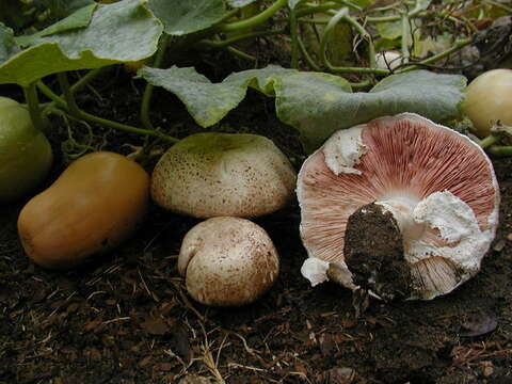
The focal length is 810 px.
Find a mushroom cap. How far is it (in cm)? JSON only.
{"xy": [405, 188], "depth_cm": 50.6}
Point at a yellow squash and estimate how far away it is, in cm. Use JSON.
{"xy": [84, 210], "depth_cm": 51.3}
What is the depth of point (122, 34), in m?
0.474
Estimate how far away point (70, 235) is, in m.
0.509
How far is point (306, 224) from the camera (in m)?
0.509
